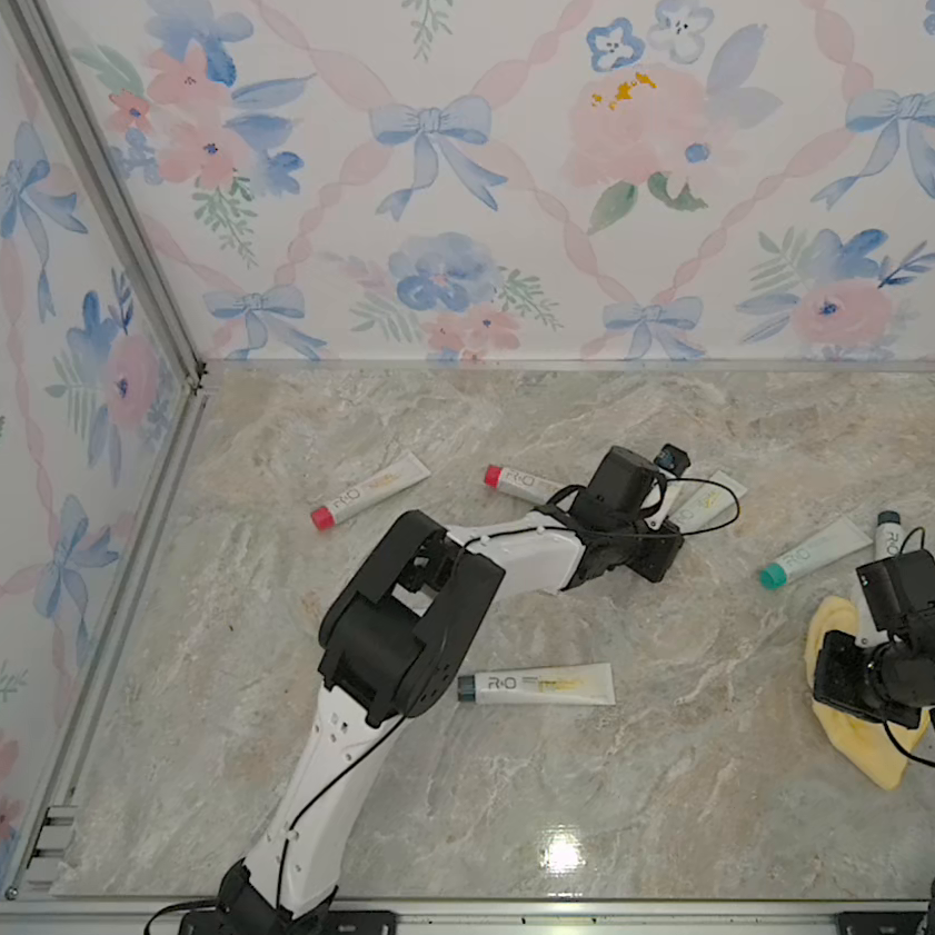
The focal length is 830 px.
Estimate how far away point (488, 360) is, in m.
1.258
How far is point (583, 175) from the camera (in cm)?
102.8
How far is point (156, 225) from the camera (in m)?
1.084
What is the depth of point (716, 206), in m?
1.062
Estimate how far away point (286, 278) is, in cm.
115.0
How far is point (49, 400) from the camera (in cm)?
92.7
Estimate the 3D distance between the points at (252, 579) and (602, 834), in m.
0.502
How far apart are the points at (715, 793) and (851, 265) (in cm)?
70.8
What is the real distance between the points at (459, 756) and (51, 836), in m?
0.418
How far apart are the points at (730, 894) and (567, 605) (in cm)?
34.3
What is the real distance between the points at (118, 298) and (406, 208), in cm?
39.7
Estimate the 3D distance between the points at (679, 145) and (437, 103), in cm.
29.3
